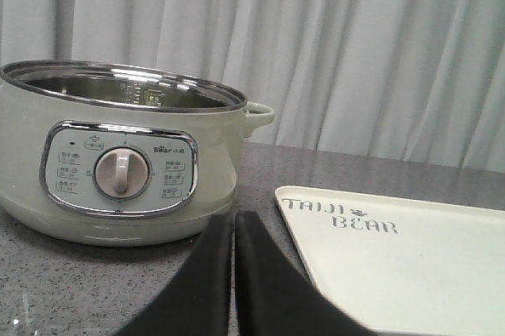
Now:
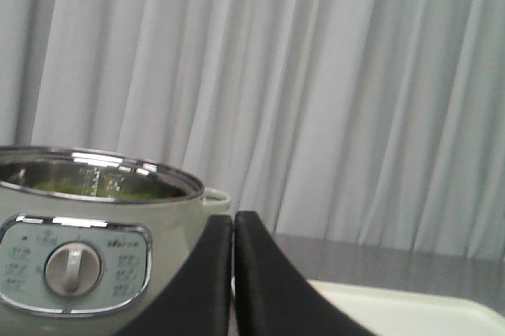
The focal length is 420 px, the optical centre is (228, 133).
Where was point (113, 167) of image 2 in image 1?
[153, 82]
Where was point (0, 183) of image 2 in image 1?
[43, 91]
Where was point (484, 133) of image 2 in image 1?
out of view
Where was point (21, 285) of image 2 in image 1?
[73, 187]
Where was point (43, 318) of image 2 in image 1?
[97, 218]
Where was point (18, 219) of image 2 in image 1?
[64, 124]
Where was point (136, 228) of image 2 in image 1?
[181, 135]
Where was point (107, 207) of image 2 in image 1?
[151, 115]
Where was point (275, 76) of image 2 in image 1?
out of view
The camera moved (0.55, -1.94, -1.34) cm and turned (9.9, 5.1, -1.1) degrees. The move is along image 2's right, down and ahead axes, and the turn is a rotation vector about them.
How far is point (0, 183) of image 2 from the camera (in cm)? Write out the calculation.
Match in image 1: (43, 91)
Lens distortion: small
With the camera's turn undone = (43, 91) rotated by (-9.9, -5.1, 1.1) degrees = (-3, 159)
Shift in y = 159 - 183 = -24 px
Pixels from centre = 159 - 133 = 26 px
Depth = (focal length × move down - pixels from centre × move ahead) / shift = (420 × (-1.94) - 26 × (-1.34)) / (-24) = (-814.8 - (-34.84)) / (-24) = -779.96 / (-24) = 32.5 cm
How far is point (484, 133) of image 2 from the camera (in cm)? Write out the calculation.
Match in image 1: out of view, so can't triangulate
Depth by eye ≈ 91.8 cm
